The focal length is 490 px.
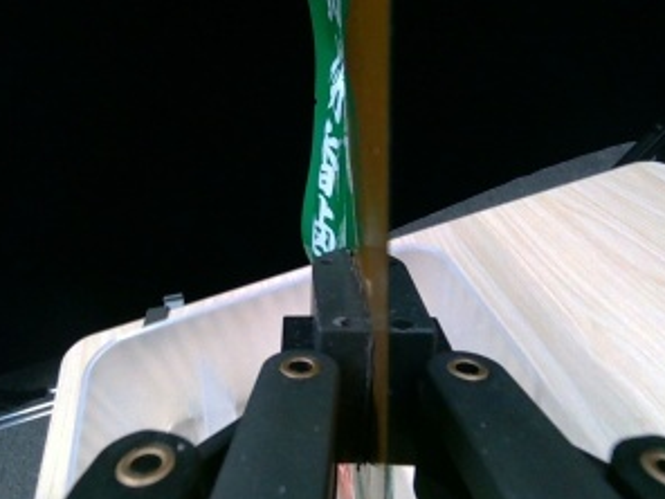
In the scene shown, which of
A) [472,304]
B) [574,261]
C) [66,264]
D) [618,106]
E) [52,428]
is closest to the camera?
[472,304]

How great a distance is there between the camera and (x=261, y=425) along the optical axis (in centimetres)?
5.8

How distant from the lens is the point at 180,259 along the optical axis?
3.281ft

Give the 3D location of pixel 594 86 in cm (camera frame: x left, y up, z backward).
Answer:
(-54.6, 34.1, -105.1)

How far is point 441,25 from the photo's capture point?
883mm

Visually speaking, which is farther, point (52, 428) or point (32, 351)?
point (32, 351)

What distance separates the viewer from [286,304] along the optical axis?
1.073 feet

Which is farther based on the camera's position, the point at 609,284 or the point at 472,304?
the point at 609,284

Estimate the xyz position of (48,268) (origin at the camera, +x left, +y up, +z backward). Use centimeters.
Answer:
(56.8, -3.8, -94.1)

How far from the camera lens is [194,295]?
106.1cm

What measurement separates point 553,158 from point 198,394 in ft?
3.410

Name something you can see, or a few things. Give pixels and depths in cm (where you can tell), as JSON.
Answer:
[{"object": "bag", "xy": [340, 118]}, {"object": "tray", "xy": [169, 376], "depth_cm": 32.9}]

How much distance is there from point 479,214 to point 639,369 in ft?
0.657

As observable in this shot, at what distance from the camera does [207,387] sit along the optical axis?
346 millimetres

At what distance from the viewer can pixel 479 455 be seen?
5.5 cm

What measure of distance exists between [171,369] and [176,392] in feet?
0.075

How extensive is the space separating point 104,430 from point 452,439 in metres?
0.279

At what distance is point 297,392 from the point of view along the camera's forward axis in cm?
6.4
